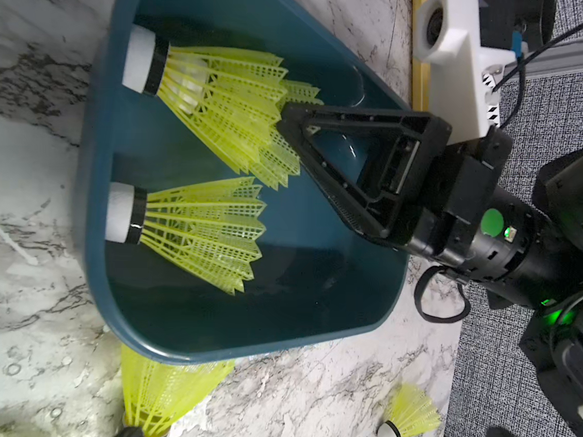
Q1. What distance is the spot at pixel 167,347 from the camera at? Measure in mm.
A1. 140 mm

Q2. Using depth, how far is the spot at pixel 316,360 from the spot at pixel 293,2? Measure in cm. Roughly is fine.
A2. 27 cm

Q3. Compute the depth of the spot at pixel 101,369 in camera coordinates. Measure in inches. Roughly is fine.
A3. 7 in

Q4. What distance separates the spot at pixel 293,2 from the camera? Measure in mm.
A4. 172 mm

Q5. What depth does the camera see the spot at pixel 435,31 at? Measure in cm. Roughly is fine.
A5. 19 cm

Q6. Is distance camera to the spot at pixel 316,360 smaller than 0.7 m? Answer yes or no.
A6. Yes

